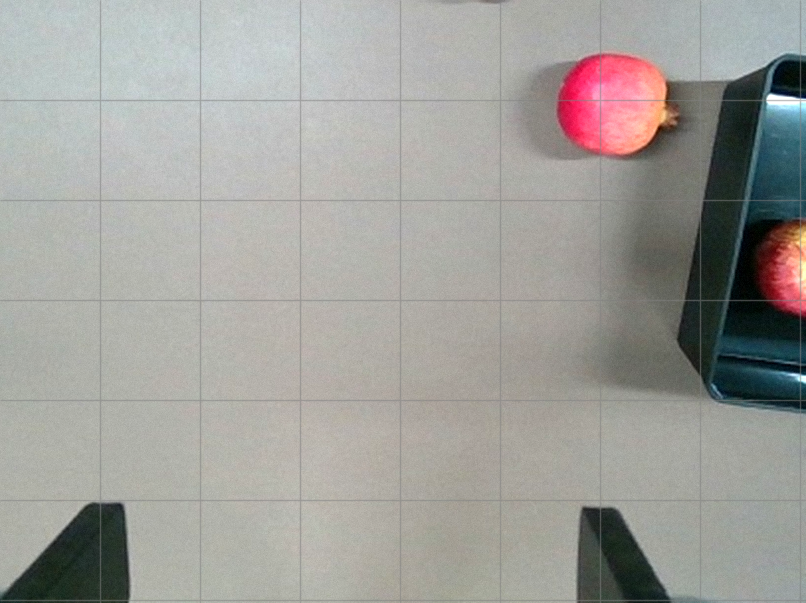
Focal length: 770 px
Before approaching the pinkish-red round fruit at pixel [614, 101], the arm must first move 0.161 metres to the right and 0.139 metres up.
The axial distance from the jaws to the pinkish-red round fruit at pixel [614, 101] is 0.393 metres.
